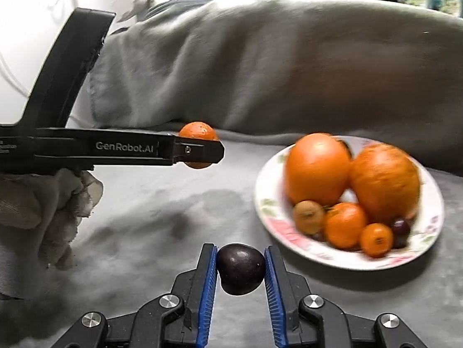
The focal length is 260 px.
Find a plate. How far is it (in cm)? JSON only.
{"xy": [432, 234], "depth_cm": 15.8}
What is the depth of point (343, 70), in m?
0.25
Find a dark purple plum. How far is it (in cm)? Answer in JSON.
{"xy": [240, 268], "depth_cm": 10.8}
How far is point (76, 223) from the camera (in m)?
0.16
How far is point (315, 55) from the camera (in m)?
0.25
